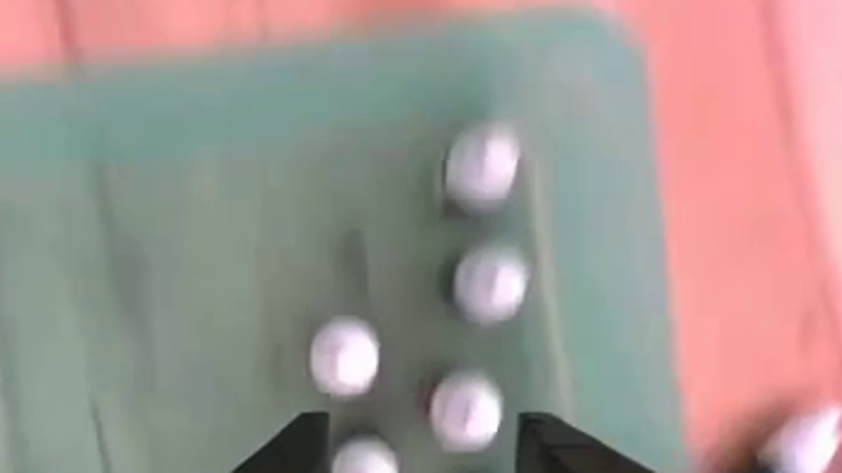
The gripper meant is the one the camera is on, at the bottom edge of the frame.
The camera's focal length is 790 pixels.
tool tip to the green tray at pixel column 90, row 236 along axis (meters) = 0.13
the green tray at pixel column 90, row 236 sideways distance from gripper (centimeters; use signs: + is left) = 9
